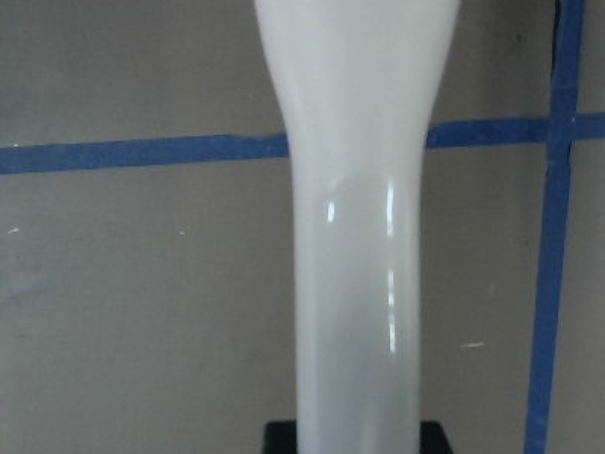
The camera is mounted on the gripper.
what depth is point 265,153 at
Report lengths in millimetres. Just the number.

259

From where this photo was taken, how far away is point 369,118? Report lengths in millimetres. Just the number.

120

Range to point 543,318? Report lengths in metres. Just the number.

0.289

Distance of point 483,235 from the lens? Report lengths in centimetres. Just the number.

27.4

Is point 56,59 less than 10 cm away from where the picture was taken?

no

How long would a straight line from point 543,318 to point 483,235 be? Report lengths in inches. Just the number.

1.8

